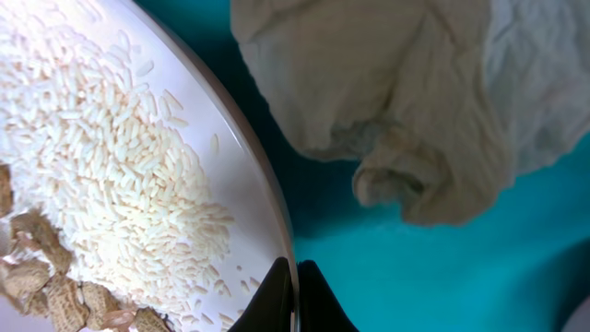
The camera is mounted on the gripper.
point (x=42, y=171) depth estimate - 10.2 cm
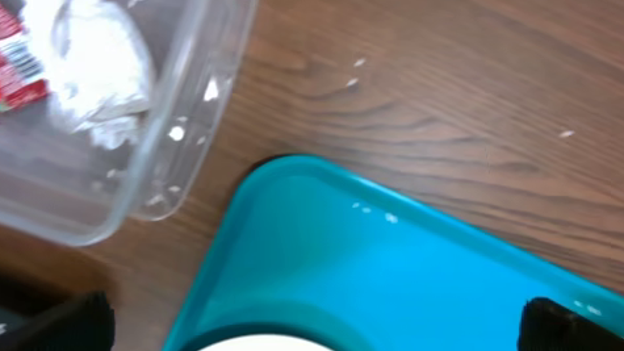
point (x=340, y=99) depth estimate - 30.4 cm
